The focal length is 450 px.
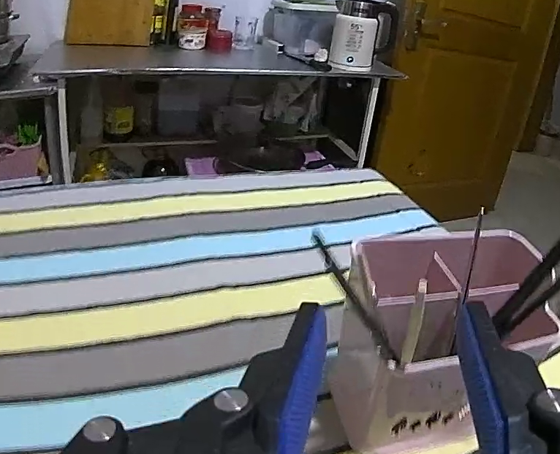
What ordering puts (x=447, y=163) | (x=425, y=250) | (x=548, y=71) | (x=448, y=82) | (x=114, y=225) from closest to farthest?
1. (x=425, y=250)
2. (x=114, y=225)
3. (x=448, y=82)
4. (x=447, y=163)
5. (x=548, y=71)

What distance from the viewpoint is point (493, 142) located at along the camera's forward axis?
187.7 cm

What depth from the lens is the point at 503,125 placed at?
184.2cm

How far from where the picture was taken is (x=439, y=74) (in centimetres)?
156.1

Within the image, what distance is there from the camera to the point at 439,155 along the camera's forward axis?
70.06 inches

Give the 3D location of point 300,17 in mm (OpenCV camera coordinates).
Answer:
(42, -706, 1416)

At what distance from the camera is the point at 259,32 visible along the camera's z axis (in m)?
1.58

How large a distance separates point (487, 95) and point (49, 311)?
1.82 m

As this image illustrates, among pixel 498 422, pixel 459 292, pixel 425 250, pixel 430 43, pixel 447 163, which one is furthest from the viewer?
pixel 447 163

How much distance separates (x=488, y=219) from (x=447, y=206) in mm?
292

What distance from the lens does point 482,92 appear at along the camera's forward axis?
5.537 feet

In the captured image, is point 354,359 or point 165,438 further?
point 354,359

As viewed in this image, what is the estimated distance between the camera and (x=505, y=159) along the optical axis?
1980mm

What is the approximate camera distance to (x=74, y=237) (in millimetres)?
509

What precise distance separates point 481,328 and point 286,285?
38.1cm

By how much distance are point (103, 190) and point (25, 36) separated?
3.393 ft

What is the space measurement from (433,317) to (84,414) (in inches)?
10.99

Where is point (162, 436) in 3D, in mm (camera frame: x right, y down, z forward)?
(-23, 38, 74)

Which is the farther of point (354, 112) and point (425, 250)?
point (354, 112)

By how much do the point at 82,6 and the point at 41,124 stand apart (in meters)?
0.47

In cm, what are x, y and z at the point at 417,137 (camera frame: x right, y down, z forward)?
(52.9, -35.0, 167.8)

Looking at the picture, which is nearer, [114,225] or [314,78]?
[114,225]

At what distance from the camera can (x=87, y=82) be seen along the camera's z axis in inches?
52.71
